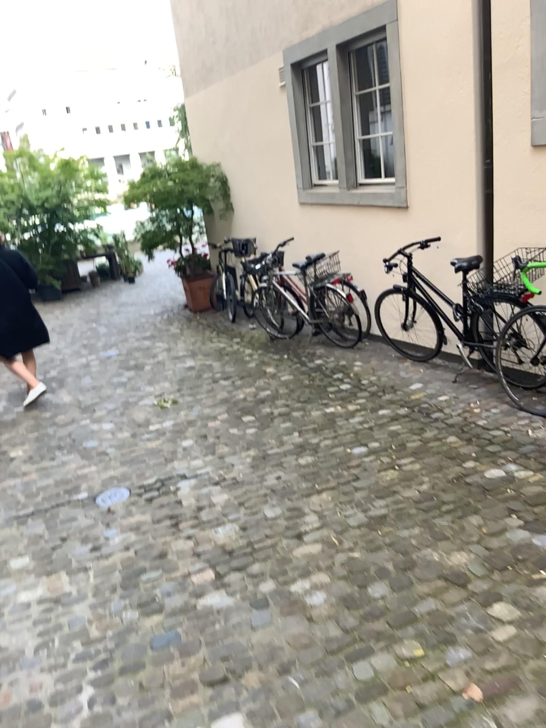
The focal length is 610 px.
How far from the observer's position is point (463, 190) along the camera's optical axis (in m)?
4.44

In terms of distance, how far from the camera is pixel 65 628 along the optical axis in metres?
2.35

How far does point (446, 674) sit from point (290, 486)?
1447 mm

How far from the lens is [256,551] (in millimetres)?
2688

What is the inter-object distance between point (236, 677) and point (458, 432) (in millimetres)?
2160

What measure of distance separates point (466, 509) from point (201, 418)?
2.21 m

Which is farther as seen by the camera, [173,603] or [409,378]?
[409,378]

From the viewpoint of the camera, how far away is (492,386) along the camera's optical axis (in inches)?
170

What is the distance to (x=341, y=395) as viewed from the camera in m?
4.62

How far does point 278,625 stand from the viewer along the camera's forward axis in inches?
87.4

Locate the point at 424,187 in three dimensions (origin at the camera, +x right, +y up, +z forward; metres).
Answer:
(1.21, 1.34, 4.85)

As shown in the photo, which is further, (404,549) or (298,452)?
(298,452)

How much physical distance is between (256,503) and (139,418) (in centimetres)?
181

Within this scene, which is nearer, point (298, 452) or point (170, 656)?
point (170, 656)

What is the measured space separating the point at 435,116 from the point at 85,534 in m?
3.73

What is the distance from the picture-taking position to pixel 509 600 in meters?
2.18

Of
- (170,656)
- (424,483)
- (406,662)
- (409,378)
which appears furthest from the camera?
(409,378)

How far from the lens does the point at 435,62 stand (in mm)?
4434

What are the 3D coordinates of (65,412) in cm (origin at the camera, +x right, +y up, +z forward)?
(-169, -46, 498)

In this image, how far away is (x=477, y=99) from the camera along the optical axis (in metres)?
4.11

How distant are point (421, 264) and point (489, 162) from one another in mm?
1062

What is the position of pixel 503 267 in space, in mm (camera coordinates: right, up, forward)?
(1606, 615, 4227)

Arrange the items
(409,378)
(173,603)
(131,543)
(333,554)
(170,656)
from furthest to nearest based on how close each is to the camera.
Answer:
(409,378), (131,543), (333,554), (173,603), (170,656)
